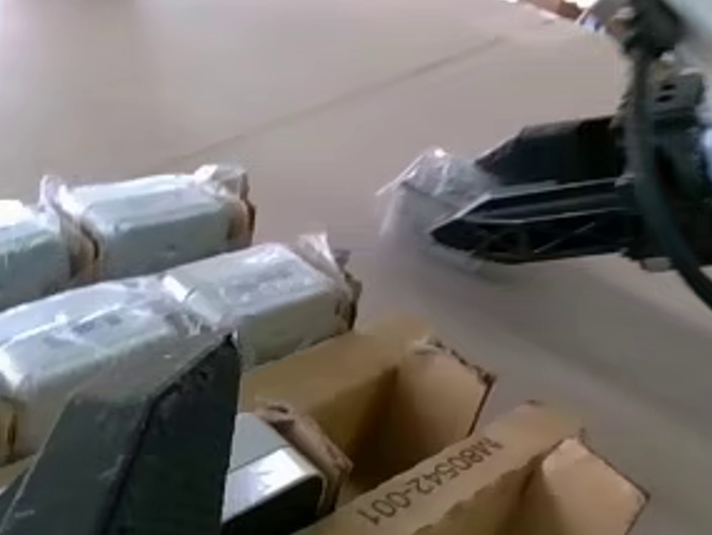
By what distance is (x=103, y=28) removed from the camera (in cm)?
49.0

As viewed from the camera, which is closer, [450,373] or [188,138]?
[450,373]

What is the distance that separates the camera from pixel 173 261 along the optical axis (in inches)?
10.43

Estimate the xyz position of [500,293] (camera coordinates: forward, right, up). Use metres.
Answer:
(0.352, 0.052, -0.010)

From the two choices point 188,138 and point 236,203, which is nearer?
point 236,203

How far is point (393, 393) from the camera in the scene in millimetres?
245

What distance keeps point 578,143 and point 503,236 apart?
0.041 metres

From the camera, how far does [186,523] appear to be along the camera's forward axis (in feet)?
0.276

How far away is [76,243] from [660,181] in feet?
0.585

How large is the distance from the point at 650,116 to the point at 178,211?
149mm

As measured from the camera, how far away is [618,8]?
27.3cm

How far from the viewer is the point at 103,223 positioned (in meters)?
0.253

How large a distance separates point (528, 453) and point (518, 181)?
152 millimetres

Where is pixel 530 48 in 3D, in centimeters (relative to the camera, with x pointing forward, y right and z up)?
(62.7, 11.1, 13.9)

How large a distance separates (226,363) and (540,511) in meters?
0.135

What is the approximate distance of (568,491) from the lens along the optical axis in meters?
0.214

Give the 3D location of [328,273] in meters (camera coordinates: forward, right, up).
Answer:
(0.253, -0.007, -0.002)

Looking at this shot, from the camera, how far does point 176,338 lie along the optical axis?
21.4 cm

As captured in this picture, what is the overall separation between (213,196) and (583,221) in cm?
12.7

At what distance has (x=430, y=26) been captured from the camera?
2.040 ft
